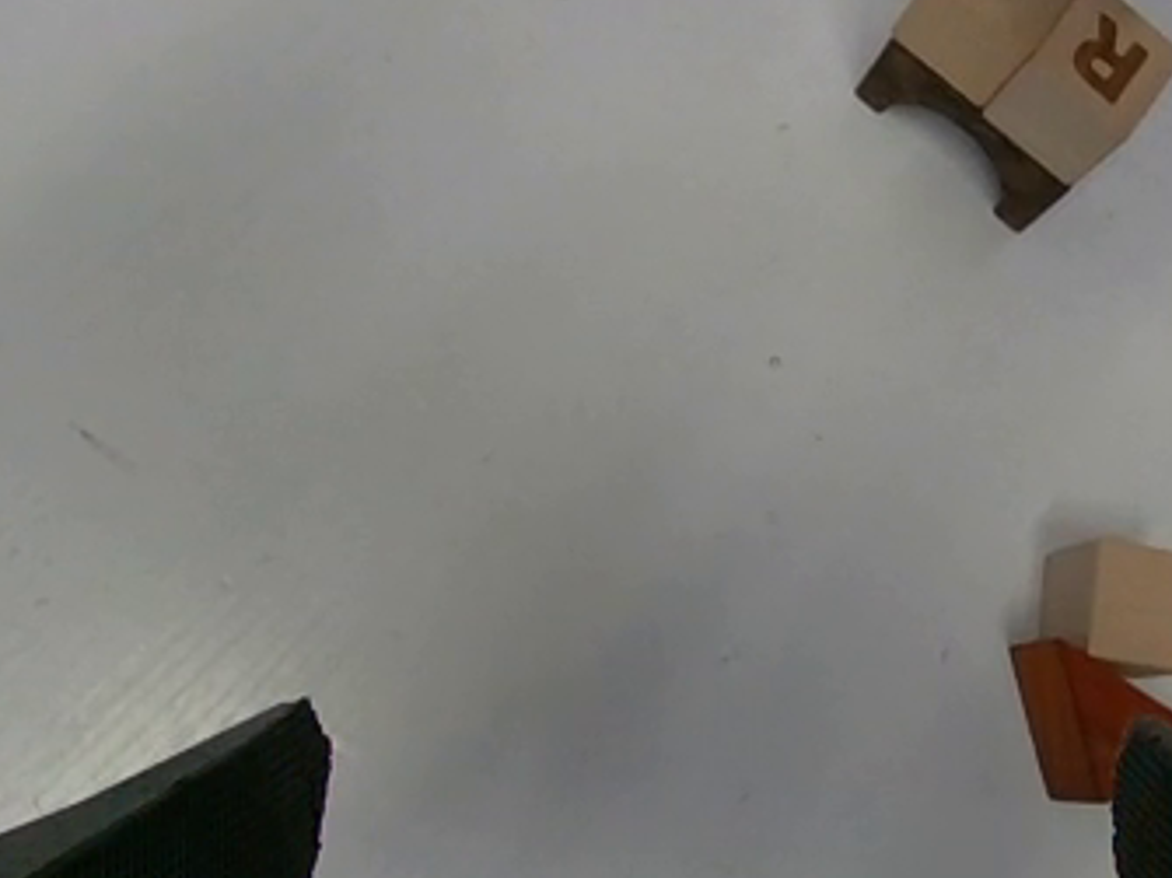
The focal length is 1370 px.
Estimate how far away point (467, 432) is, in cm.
33.1
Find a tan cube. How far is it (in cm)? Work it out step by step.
Location: (1124, 599)
Edges: (1115, 664), (1126, 539)
Apparent size = √((1126 − 1115)² + (664 − 539)²) = 125 px
Physical size ≈ 3.1 cm
Depth = focal length × physical size / apparent size = 1370 × 3.1 / 125 = 34.0 cm
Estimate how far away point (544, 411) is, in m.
0.34
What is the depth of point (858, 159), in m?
0.37
